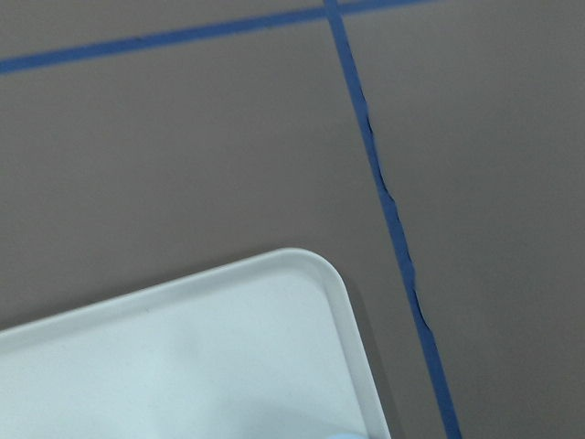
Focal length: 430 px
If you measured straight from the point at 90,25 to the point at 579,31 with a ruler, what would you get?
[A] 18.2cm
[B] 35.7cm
B

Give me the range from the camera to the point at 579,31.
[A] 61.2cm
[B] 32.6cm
B

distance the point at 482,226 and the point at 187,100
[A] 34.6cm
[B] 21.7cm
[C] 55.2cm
B

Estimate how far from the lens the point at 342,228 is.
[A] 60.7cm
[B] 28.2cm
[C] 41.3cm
B

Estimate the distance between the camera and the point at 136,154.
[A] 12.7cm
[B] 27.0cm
B

